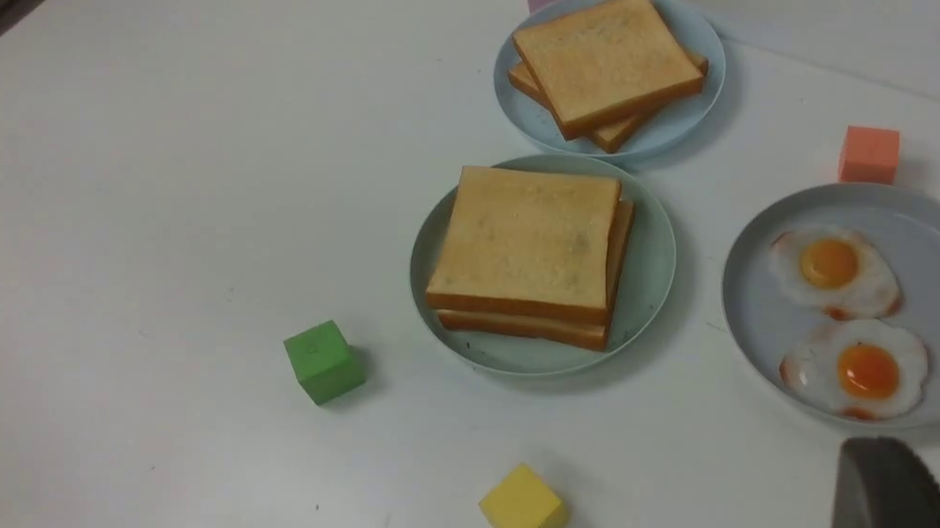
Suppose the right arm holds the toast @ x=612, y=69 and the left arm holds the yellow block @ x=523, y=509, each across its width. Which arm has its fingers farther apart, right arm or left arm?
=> right arm
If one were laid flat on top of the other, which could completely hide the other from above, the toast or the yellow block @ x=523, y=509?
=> the toast
